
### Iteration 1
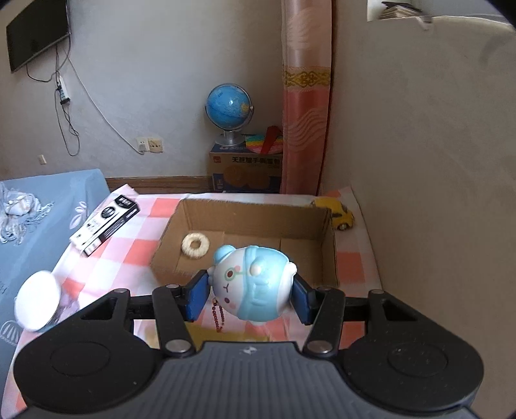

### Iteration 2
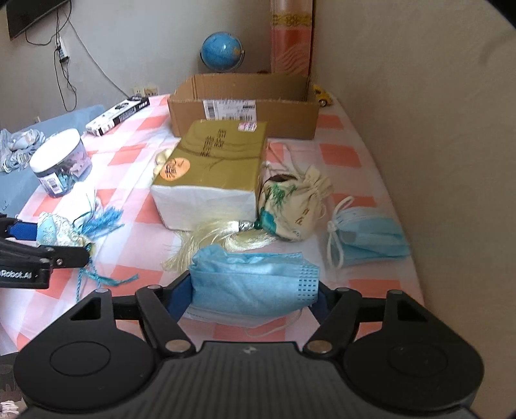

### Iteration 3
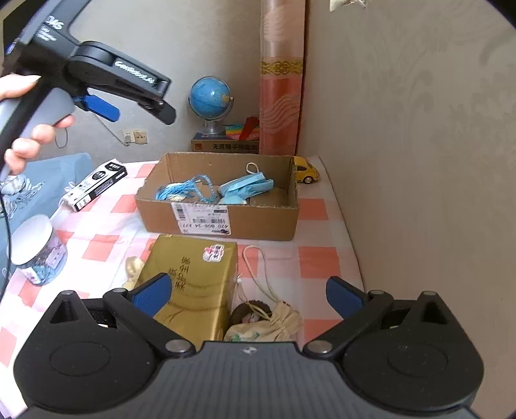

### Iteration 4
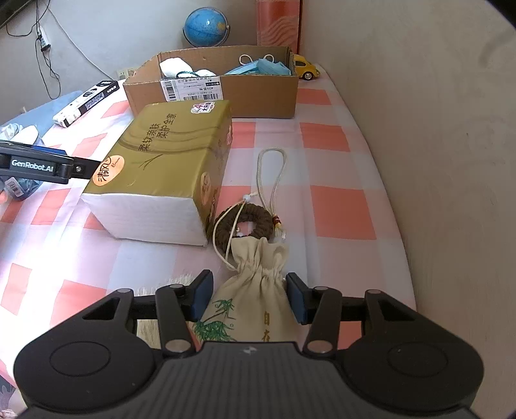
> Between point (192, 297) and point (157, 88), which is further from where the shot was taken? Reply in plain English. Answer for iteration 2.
Of point (157, 88) and point (192, 297), the more remote from the camera is point (157, 88).
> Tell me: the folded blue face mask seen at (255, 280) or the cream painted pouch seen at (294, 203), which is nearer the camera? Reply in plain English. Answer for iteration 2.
Between the folded blue face mask seen at (255, 280) and the cream painted pouch seen at (294, 203), the one that comes first in depth is the folded blue face mask.
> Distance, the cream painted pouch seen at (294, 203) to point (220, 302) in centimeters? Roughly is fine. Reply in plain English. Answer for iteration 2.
A straight line from the cream painted pouch seen at (294, 203) to point (220, 302) would be 14 centimetres long.
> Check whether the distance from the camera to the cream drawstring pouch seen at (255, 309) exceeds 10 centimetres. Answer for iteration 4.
Yes
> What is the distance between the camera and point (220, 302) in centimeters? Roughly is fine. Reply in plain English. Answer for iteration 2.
From where the picture was taken, point (220, 302) is about 12 centimetres away.
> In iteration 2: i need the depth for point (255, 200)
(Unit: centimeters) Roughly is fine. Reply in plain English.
Point (255, 200) is at a depth of 20 centimetres.
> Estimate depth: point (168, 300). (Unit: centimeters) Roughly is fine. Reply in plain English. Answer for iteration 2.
Point (168, 300) lies at roughly 10 centimetres from the camera.
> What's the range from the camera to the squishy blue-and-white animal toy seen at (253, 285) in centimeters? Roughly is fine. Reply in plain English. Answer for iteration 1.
The squishy blue-and-white animal toy seen at (253, 285) lies at roughly 11 centimetres from the camera.
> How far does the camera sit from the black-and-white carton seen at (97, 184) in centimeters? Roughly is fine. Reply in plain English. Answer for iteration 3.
The camera is separated from the black-and-white carton seen at (97, 184) by 43 centimetres.
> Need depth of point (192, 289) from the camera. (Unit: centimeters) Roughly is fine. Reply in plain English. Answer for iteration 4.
Point (192, 289) lies at roughly 10 centimetres from the camera.
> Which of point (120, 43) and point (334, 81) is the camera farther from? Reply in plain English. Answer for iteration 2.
Of point (120, 43) and point (334, 81), the more remote from the camera is point (120, 43).
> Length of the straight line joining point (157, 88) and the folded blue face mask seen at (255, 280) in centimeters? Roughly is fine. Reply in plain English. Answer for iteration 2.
The distance separating point (157, 88) and the folded blue face mask seen at (255, 280) is roughly 149 centimetres.
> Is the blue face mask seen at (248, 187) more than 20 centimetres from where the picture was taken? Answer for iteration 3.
Yes
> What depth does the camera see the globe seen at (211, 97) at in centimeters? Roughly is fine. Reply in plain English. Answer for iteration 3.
Seen from the camera, the globe seen at (211, 97) lies at a depth of 96 centimetres.
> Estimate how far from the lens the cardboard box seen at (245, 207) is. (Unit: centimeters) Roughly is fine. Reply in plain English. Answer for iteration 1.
The estimated depth of the cardboard box seen at (245, 207) from the camera is 35 centimetres.
